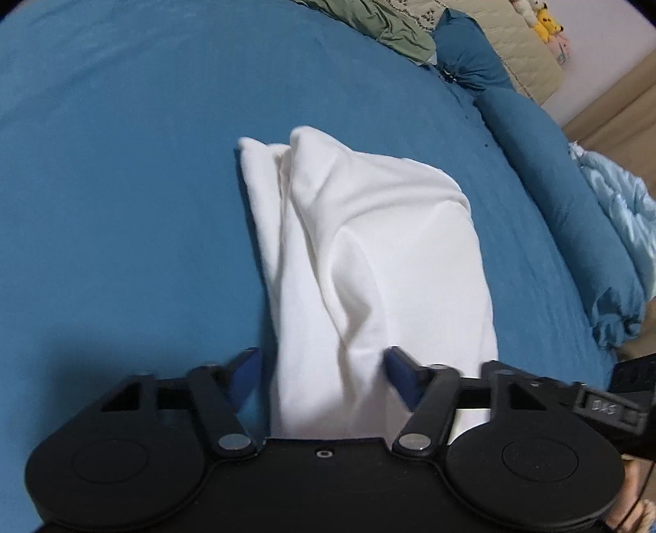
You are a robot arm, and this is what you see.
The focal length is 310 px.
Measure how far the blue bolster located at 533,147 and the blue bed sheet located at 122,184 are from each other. approximately 91.5cm
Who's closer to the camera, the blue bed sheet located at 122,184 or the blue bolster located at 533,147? the blue bed sheet
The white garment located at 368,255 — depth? approximately 17.3cm
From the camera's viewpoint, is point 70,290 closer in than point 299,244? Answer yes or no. yes
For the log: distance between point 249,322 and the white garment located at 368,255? approximately 7.6cm
